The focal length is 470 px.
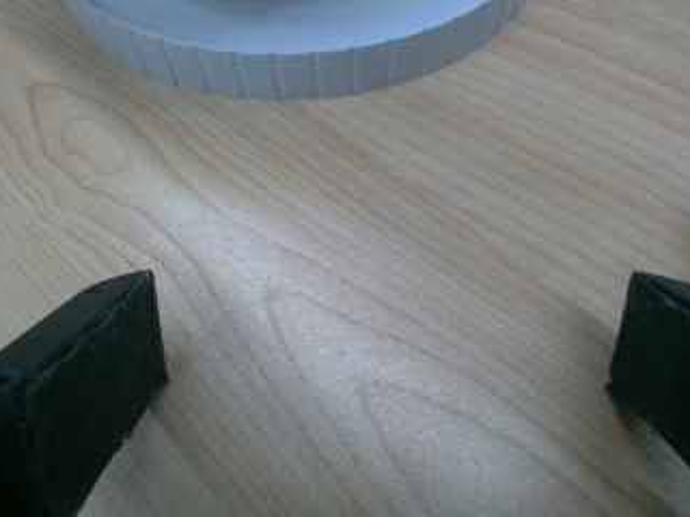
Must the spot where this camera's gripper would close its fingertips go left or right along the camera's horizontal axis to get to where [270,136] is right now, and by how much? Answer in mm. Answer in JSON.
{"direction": "left", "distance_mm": 28}

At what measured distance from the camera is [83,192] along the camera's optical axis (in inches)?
4.58

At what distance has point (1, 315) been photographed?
10.2cm

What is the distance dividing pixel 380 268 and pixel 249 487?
52 millimetres

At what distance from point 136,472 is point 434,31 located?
12.4 centimetres

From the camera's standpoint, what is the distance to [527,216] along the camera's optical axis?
0.11 meters

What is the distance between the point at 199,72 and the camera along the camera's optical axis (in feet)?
0.41

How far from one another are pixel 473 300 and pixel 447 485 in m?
0.04

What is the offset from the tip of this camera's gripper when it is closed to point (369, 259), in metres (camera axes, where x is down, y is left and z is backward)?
(-0.006, 0.003, 0.005)

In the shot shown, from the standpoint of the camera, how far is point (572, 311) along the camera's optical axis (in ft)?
0.33

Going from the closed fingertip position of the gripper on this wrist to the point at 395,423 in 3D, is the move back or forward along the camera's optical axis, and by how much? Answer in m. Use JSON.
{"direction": "back", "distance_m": 0.021}

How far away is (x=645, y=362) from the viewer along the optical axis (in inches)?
2.97

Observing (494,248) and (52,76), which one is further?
(52,76)

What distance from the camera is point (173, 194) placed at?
0.381ft

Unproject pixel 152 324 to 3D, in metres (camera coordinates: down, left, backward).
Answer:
(0.011, 0.033, -0.080)

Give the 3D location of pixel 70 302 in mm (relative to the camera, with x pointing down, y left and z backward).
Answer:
(7, 41, -69)

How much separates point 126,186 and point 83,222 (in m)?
0.01

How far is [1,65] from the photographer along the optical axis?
138 millimetres

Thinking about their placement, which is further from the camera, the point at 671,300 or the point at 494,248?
the point at 494,248

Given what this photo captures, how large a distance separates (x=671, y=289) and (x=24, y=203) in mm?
138

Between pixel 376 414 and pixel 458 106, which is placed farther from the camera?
pixel 458 106

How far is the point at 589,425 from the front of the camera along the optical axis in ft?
0.30

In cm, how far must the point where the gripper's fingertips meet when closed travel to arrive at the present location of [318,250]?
1.7

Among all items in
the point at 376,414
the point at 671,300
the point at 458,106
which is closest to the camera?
the point at 671,300

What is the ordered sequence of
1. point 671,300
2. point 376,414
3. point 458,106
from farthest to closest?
point 458,106
point 376,414
point 671,300

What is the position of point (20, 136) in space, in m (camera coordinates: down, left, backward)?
(-0.033, 0.087, -0.125)

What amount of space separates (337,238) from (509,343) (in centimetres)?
4.4
